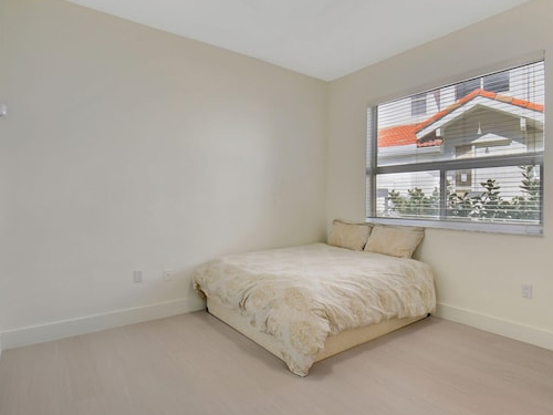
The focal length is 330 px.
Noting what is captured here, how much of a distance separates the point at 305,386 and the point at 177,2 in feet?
9.66

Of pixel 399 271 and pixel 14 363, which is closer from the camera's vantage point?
pixel 14 363

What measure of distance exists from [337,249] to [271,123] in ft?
5.47

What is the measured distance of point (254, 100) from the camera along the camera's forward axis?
3690mm

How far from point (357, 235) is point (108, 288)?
2.67 metres

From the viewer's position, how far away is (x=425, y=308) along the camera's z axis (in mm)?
3082

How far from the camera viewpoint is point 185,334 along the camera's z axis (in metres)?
2.68

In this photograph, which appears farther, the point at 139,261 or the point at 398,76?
the point at 398,76

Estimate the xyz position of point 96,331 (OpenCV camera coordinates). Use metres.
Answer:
(-1.51, 1.04, 2.65)

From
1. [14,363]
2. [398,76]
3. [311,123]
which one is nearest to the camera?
[14,363]

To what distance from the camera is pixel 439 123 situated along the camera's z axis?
3415 millimetres

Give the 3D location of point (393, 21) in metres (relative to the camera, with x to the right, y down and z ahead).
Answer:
(1.02, -1.64, 2.95)

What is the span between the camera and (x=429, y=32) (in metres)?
3.17

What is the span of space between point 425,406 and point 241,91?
315 cm

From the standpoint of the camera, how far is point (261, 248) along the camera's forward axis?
3.78 m

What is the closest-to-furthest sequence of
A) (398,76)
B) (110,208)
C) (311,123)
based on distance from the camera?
(110,208), (398,76), (311,123)

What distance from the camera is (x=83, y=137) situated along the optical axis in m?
2.59

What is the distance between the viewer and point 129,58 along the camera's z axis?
2.80m

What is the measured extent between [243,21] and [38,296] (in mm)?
2838

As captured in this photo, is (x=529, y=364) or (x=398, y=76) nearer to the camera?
(x=529, y=364)

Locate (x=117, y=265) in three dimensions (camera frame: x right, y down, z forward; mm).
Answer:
(-1390, 502, 2774)

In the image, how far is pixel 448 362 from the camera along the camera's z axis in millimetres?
2378

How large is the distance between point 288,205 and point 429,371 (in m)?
2.28
